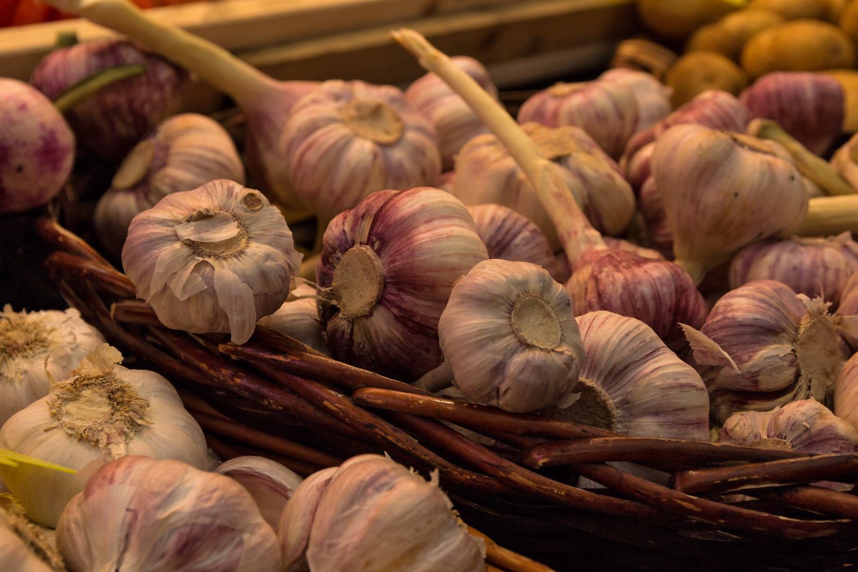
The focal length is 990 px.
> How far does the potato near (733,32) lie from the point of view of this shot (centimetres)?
53.7 cm.
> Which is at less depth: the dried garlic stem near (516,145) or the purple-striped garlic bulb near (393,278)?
The purple-striped garlic bulb.
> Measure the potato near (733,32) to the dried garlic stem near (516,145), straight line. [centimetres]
24.7 cm.
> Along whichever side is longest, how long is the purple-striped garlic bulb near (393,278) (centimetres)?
5.5 cm.
